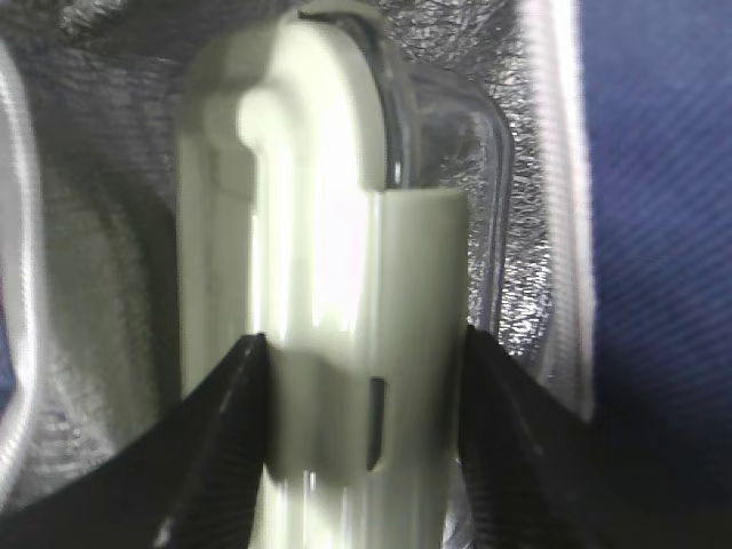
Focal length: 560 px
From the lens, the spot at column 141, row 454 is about 0.075 m away.
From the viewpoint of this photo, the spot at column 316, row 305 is 0.100 m away.
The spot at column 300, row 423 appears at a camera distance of 0.106 m.
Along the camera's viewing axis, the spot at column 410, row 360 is 0.097 m out.
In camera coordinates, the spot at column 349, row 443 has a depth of 0.100 m.
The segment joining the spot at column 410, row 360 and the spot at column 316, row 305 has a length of 0.019 m.
